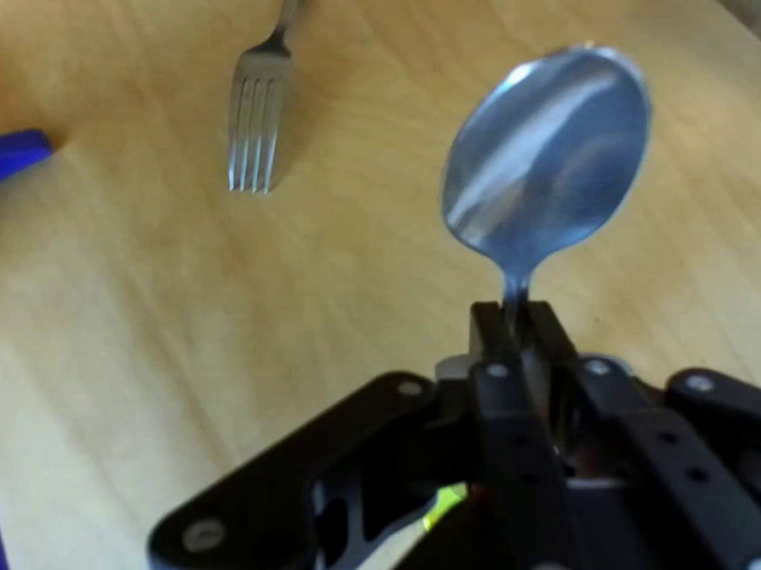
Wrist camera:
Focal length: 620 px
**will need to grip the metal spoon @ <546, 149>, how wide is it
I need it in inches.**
2.1 inches

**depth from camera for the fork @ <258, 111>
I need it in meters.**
0.310 meters

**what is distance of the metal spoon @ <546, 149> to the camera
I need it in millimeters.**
139 millimeters

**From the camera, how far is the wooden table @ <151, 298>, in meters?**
0.304 meters

